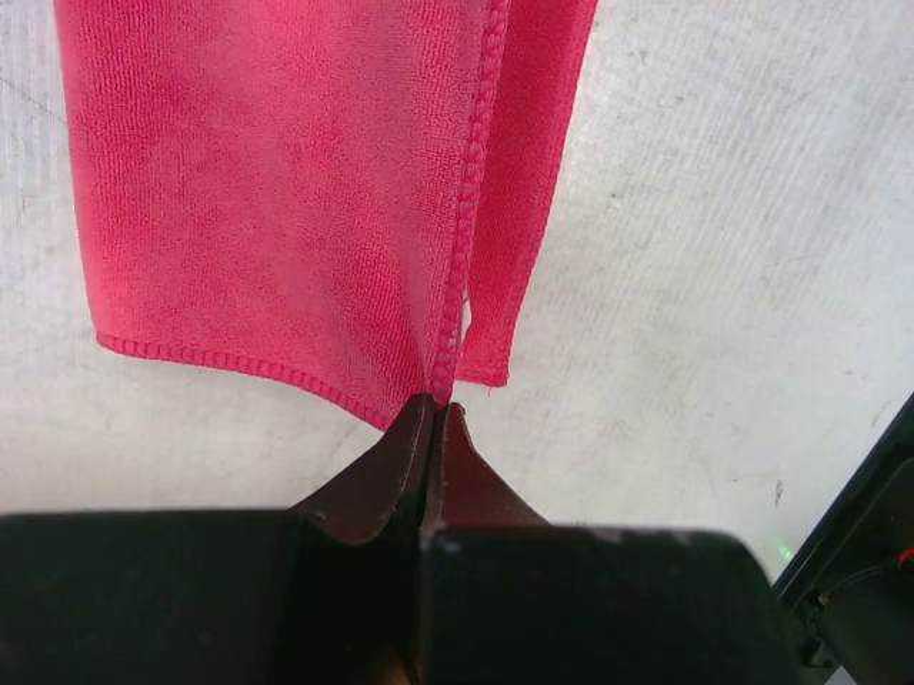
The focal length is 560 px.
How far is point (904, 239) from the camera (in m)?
0.226
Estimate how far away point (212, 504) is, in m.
0.244
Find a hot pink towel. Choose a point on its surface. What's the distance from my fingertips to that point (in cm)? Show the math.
Where the fingertips would meet: pixel (435, 413), depth: about 14.9 cm
Hot pink towel: pixel (306, 171), depth: about 17.3 cm
Ahead = object depth - fingertip depth = 17.3 - 14.9 = 2.4 cm
Right of the fingertips: about -4.1 cm
Down from the fingertips: about -7.2 cm
Straight-line distance = sqrt(ahead^2 + right^2 + down^2) = sqrt(2.4^2 + (-4.1)^2 + (-7.2)^2) = 8.6 cm
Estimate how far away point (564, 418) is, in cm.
24.7
